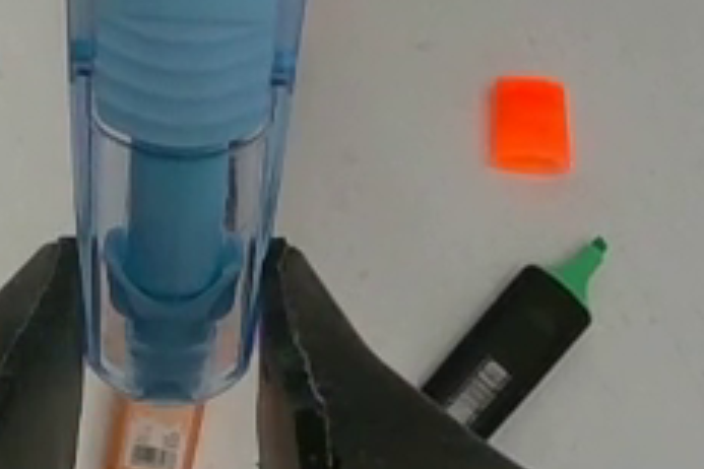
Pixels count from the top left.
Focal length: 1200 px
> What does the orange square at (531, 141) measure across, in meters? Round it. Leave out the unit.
0.03
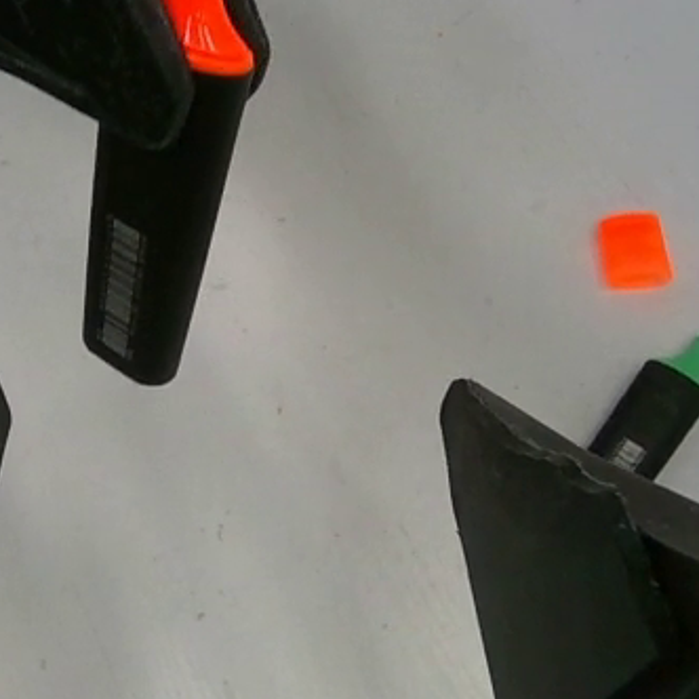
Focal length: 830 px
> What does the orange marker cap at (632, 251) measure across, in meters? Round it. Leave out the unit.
0.03
